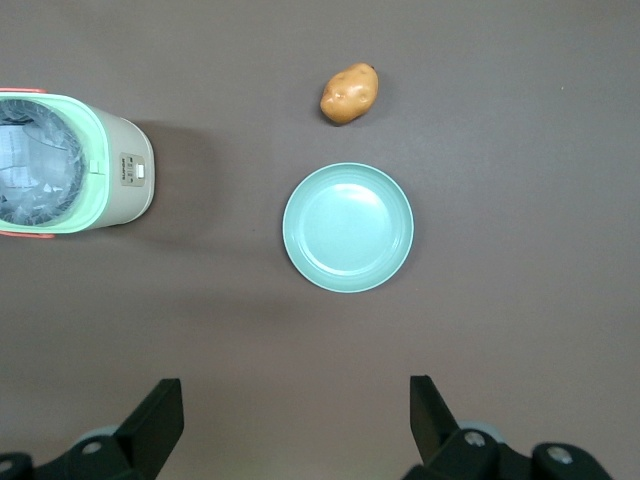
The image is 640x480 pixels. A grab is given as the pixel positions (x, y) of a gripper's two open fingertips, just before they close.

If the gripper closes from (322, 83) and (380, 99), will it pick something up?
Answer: Yes

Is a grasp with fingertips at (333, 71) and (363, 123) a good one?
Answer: Yes

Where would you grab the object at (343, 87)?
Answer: [[336, 70], [363, 123]]

